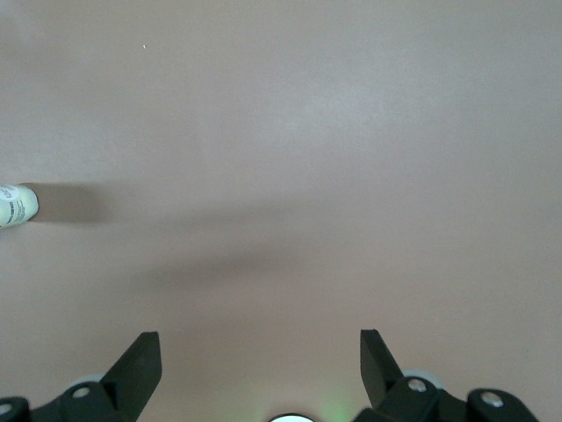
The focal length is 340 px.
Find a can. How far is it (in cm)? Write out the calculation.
Location: (16, 206)
Opposite edges: (19, 185), (19, 223)
Apparent span = 223 − 185 = 38 px
Physical span ≈ 7.0 cm
Distance = focal length × physical span ÷ apparent span = 340 × 7.0 ÷ 38 = 62.6 cm
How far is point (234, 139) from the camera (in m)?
0.61
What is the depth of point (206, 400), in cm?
71.8
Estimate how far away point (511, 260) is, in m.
0.64
